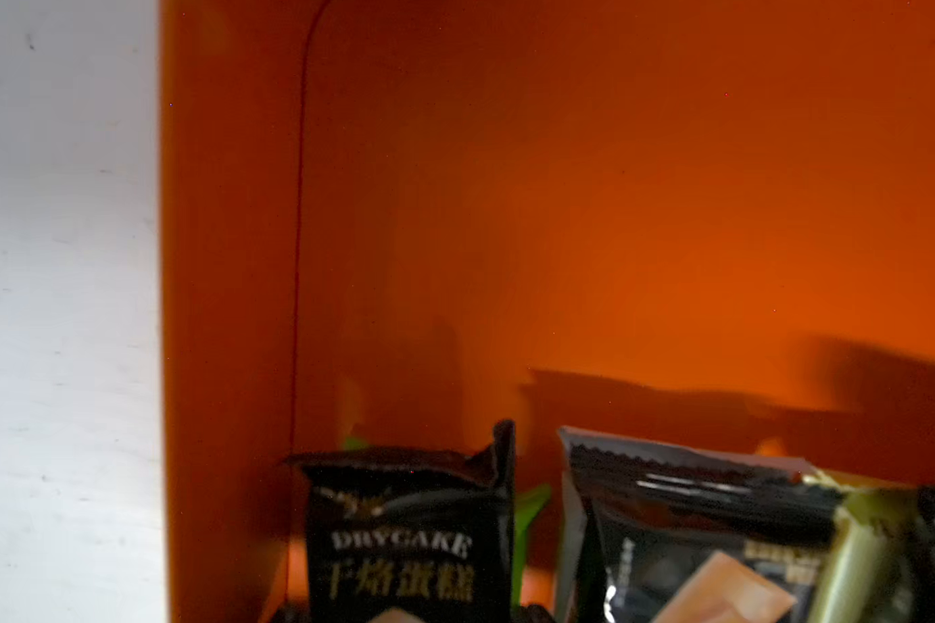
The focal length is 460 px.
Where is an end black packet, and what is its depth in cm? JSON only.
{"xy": [408, 513], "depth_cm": 8.6}
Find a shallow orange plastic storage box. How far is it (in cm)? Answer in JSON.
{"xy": [678, 207], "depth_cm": 10.4}
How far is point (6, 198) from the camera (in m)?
0.12
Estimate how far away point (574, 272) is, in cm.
10.9
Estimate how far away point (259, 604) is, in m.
0.10
